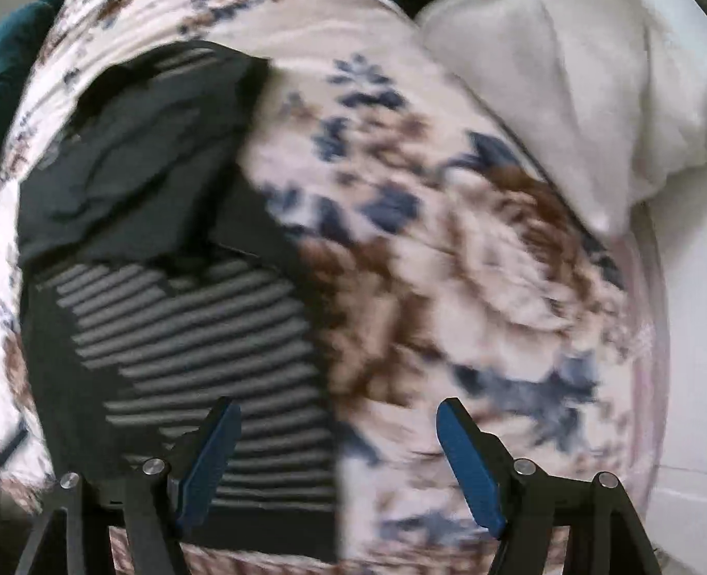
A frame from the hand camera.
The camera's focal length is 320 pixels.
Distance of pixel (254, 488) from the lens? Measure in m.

about 0.206 metres

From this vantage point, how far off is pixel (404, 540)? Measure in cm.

about 20.2 centimetres

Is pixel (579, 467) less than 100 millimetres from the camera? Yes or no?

no

